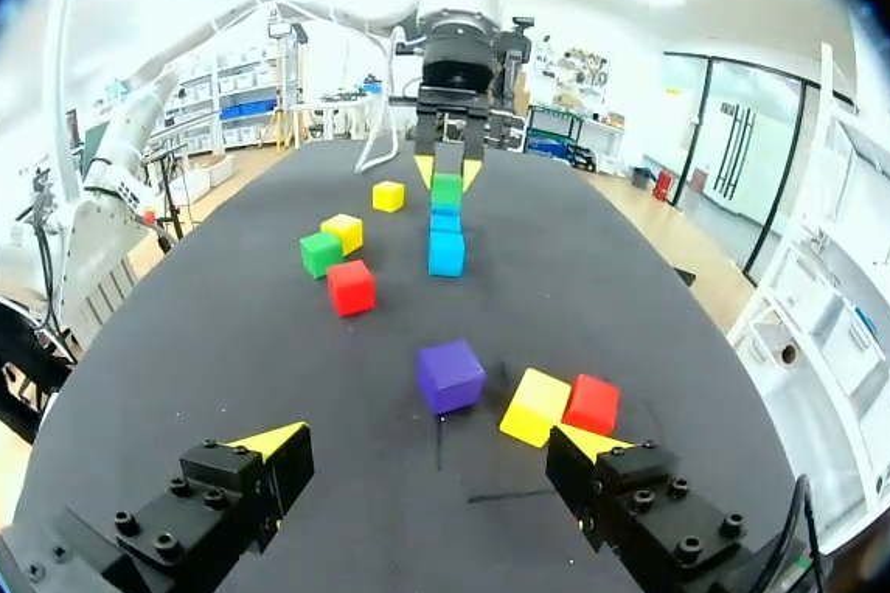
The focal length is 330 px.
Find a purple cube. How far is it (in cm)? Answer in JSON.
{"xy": [451, 371], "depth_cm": 18.1}
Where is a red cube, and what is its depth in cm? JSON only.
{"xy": [350, 278], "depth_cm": 23.7}
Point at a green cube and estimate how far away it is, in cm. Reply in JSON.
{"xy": [319, 247], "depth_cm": 26.9}
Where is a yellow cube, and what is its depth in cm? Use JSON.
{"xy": [536, 405], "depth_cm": 16.7}
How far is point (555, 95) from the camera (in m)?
3.428
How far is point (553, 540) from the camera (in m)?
0.135
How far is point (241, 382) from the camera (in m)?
0.190
